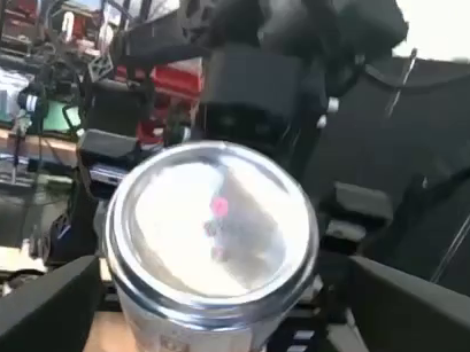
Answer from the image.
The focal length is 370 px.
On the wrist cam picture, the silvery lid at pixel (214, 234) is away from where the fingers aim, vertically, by 15 millimeters up.
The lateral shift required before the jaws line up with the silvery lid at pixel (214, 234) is 4 millimeters to the left.
